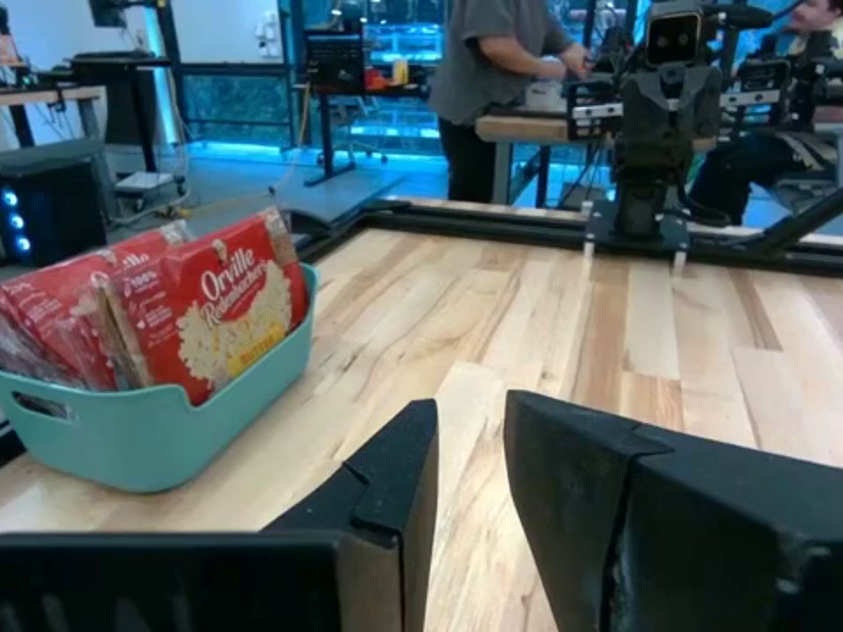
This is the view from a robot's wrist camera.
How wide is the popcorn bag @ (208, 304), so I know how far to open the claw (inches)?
3.5 in.

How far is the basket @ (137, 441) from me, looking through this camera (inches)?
11.8 in.

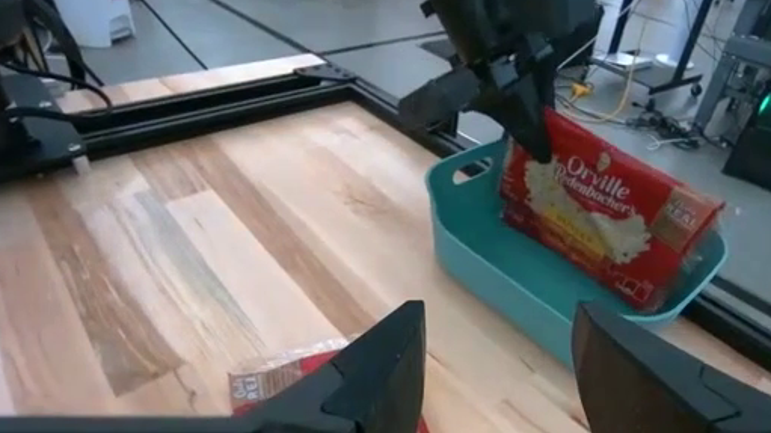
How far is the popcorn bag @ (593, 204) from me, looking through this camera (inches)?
15.5 in.

